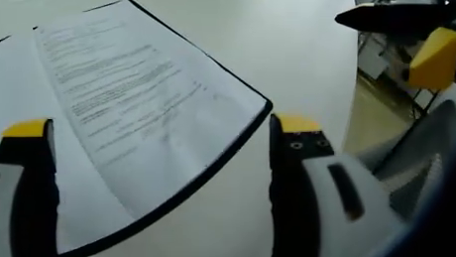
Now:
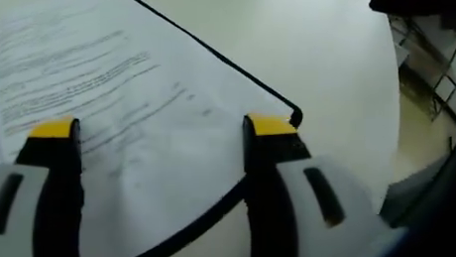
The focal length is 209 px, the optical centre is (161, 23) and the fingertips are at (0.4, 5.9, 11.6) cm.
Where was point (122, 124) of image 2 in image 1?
[164, 108]
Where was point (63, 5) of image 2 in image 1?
[95, 20]
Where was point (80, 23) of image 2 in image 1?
[115, 37]
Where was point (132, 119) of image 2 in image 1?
[170, 105]
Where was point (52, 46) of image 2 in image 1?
[99, 55]
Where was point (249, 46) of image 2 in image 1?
[240, 53]
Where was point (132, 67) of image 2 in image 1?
[164, 71]
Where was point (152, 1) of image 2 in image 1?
[164, 16]
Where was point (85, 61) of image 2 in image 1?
[128, 67]
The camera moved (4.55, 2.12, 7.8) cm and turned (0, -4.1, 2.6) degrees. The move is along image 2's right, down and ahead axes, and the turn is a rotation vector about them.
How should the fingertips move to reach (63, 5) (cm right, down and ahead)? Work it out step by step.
Same point in image 1: (95, 20)
Lens distortion: too large to triangulate
Depth by eye ≈ 25.0 cm
Right of the camera ≈ -12.8 cm
Down from the camera ≈ -2.4 cm
Offset = (right, down, depth) − fingertips = (-12.8, -2.4, 25.0) − (0.4, 5.9, 11.6) = (-13.2, -8.3, 13.4) cm
Is that point where the fingertips would close? no
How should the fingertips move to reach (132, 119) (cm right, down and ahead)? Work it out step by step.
Same point in image 1: (170, 105)
Lens distortion: small
With the camera's turn undone = (170, 105) rotated by (0, 4.1, -2.6) degrees = (189, 105)
Shift in x = 189 − 132 = 57 px
Pixels from centre = 189 − 161 = 28 px
Depth = (focal length × move right − pixels from centre × move ahead) / shift = (209 × 4.55 − 28 × 7.8) / 57 = (950.95 − 218.4) / 57 = 732.55 / 57 = 12.9 cm
Right of the camera ≈ -2.0 cm
Down from the camera ≈ 6.4 cm
Offset = (right, down, depth) − fingertips = (-2.0, 6.4, 12.9) − (0.4, 5.9, 11.6) = (-2.4, 0.5, 1.3) cm
Is that point where the fingertips would close? maybe
